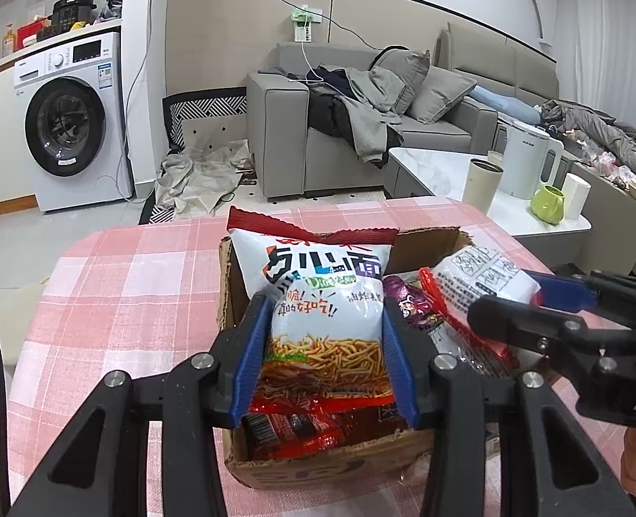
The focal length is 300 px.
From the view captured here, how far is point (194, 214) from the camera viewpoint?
1.28m

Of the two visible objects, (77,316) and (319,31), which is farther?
(319,31)

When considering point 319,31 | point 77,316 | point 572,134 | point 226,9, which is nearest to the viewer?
point 77,316

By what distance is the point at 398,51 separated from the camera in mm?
1427

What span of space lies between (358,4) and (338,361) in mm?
2205

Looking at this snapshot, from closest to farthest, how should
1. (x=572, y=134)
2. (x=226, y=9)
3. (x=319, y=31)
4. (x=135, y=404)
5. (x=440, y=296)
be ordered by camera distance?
(x=135, y=404) < (x=440, y=296) < (x=572, y=134) < (x=226, y=9) < (x=319, y=31)

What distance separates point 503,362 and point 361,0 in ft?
7.26

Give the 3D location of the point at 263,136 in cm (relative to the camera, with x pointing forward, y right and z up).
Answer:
(123.2, -24.1, 52.5)

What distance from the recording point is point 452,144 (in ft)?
4.80

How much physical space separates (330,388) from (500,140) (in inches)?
75.92

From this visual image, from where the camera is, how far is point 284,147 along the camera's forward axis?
1252 mm

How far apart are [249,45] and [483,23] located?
1.99 m

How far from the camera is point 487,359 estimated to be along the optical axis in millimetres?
146

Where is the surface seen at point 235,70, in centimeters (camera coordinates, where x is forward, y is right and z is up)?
(159.2, -53.2, 115.7)

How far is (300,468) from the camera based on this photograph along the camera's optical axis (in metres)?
0.11

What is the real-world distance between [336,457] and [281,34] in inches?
80.68

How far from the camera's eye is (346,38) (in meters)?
1.62

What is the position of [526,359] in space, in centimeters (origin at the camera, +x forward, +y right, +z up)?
(14.5, 12.3, -6.5)

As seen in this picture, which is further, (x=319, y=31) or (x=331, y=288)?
(x=319, y=31)

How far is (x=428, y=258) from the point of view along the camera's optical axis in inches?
10.47

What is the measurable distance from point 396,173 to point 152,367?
0.97 meters

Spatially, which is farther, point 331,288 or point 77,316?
point 77,316

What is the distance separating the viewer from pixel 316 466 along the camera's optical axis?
0.11 metres
